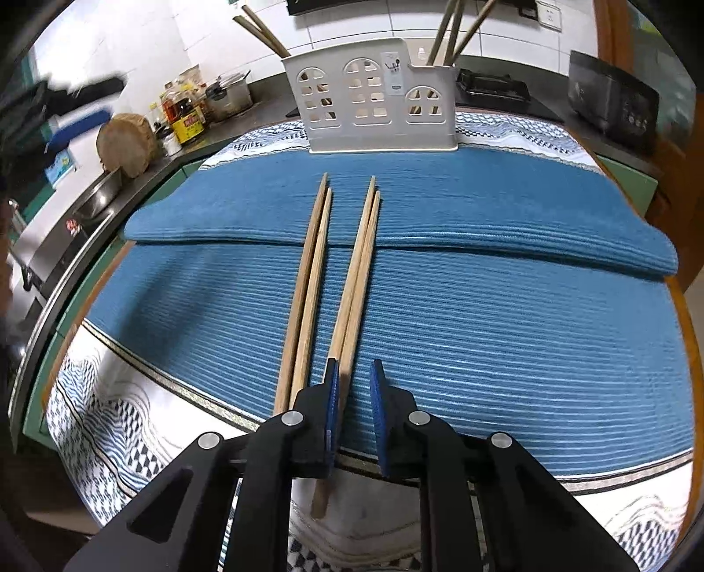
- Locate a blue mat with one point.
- [506, 308]
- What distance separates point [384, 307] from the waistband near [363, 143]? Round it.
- I can't tell, because I don't see any waistband.
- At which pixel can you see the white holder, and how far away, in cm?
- [374, 106], 24 centimetres
